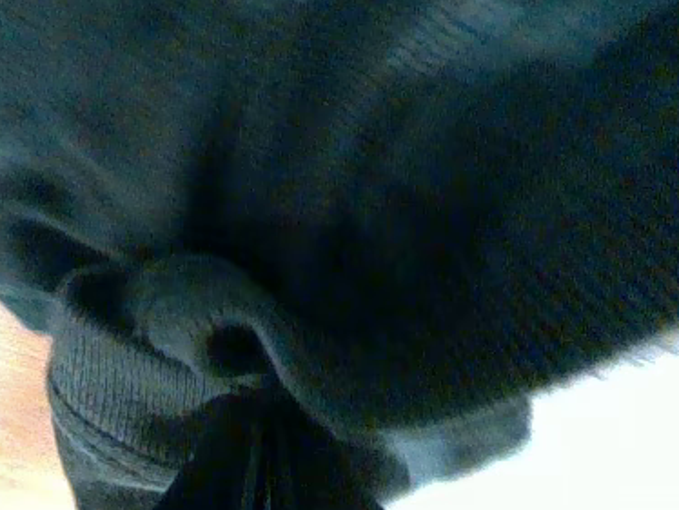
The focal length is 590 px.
Where do I need to move, side to side and up and down, to be pointing at the dark cloth at (445,89)? No need to be exact. Write numbers in words. -> Right by thirty-six millimetres, up by forty millimetres
After a 74 millimetres push forward along its pointing axis, is the end effector still shy of the dark cloth at (445,89)? -> No
